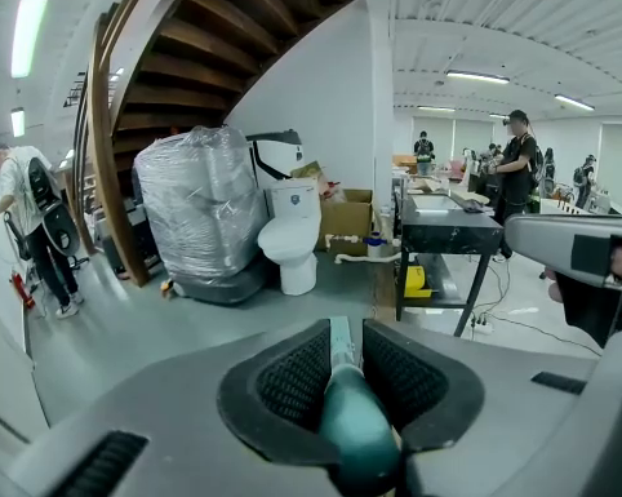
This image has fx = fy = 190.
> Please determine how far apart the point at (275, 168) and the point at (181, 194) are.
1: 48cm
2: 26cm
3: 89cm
3: 89cm
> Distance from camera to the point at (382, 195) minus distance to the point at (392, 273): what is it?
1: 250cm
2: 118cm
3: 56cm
2: 118cm
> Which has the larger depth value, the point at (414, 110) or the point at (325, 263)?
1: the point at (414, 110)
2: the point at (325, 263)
1: the point at (414, 110)
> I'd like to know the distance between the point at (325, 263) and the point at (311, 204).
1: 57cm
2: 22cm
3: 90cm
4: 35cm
1: 57cm
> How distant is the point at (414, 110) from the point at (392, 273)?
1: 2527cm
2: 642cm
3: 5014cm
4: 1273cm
2: 642cm
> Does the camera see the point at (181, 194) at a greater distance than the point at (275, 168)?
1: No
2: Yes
1: No
